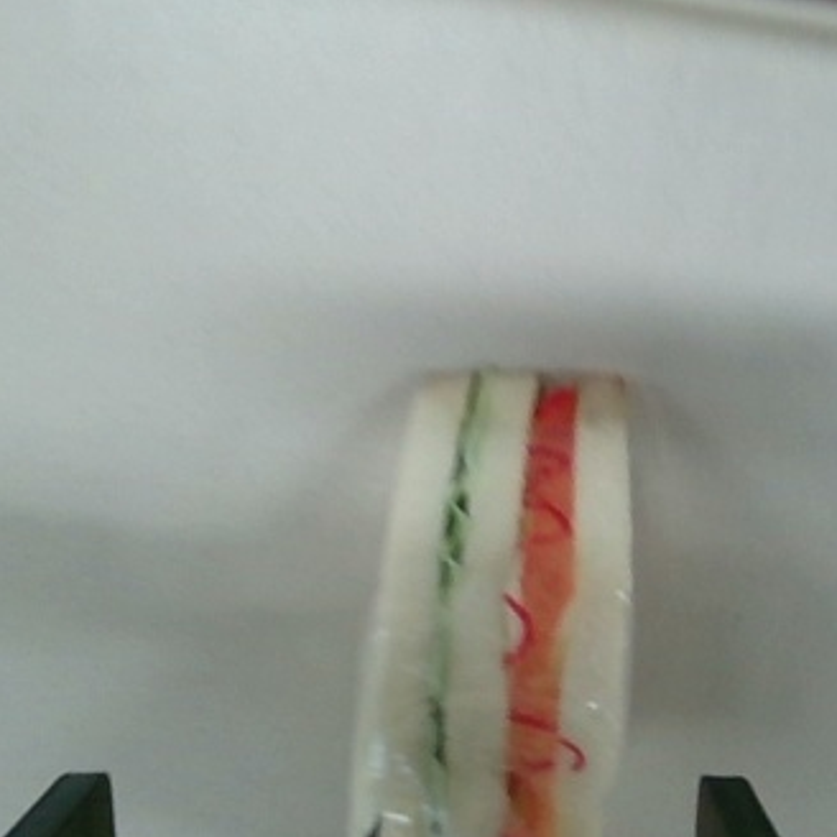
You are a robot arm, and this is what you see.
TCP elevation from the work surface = 0.09 metres
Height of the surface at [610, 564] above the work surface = 0.05 metres
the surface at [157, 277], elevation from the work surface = 0.00 metres
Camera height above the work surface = 0.23 metres
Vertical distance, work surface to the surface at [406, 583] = 0.06 metres
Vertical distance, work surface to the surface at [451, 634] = 0.06 metres
